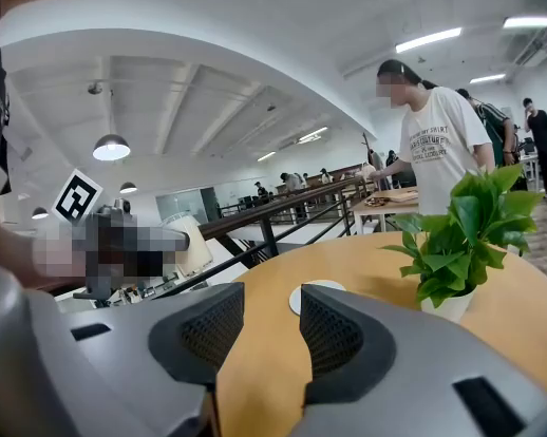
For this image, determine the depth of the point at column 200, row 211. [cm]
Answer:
The point at column 200, row 211 has a depth from the camera of 598.5 centimeters.
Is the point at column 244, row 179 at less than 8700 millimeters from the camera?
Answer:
Yes.
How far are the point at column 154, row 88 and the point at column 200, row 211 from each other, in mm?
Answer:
The 3D distance between the point at column 154, row 88 and the point at column 200, row 211 comes to 4494 millimeters.
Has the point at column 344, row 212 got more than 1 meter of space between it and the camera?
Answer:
Yes.
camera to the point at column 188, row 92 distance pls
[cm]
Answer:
Along the camera's viewing axis, the point at column 188, row 92 is 270.8 centimeters out.
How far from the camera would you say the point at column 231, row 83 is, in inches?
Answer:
Seen from the camera, the point at column 231, row 83 lies at a depth of 112.4 inches.
